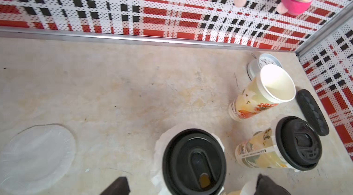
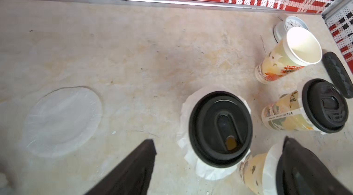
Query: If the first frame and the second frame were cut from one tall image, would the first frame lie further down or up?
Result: up
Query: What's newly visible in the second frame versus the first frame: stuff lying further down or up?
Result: down
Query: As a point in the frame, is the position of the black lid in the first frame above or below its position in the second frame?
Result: below
